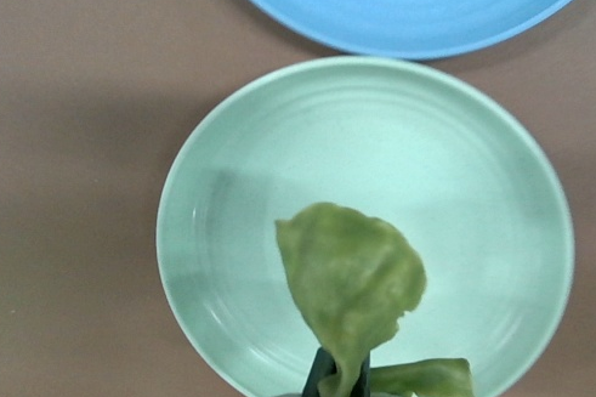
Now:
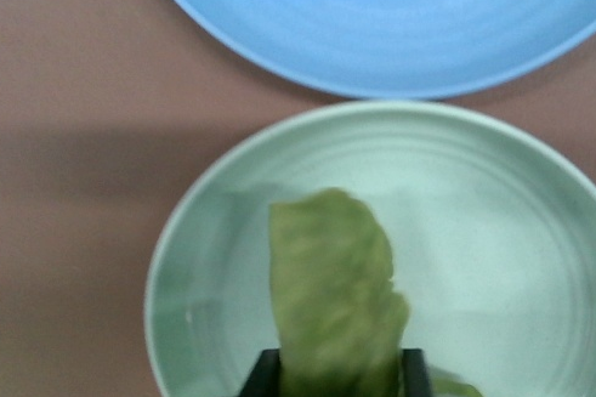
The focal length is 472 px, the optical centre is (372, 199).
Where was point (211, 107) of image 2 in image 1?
[225, 51]
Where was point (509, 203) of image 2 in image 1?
[470, 156]
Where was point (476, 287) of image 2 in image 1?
[437, 227]
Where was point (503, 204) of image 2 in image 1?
[465, 156]
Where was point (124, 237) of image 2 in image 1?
[136, 160]
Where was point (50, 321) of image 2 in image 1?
[61, 231]
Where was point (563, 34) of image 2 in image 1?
[524, 17]
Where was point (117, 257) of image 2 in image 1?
[128, 178]
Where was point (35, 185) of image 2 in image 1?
[61, 106]
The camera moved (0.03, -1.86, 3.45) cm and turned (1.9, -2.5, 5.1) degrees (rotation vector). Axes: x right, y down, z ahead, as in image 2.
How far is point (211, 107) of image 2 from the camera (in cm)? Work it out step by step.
Match in image 1: (225, 51)
Lens distortion: small
With the camera's turn undone = (225, 51) rotated by (-1.9, 2.5, -5.1) degrees = (237, 82)
Disparity in x = 237 - 211 = 26 px
Pixels from centre = 237 - 372 = -135 px
Depth = (focal length · move right - pixels from centre · move ahead) / disparity = (472 · 0.03 - (-135) · 3.45) / 26 = (14.16 - (-465.75)) / 26 = 479.91 / 26 = 18.5 cm
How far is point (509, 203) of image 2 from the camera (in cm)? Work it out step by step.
Match in image 1: (470, 156)
Lens distortion: small
With the camera's turn undone = (470, 156) rotated by (-1.9, 2.5, -5.1) degrees = (488, 162)
Disparity in y = 162 - 203 = -41 px
Pixels from centre = 162 - 199 = -37 px
Depth = (focal length · move down - pixels from centre · move ahead) / disparity = (472 · (-1.86) - (-37) · 3.45) / (-41) = (-877.92 - (-127.65)) / (-41) = -750.27 / (-41) = 18.3 cm
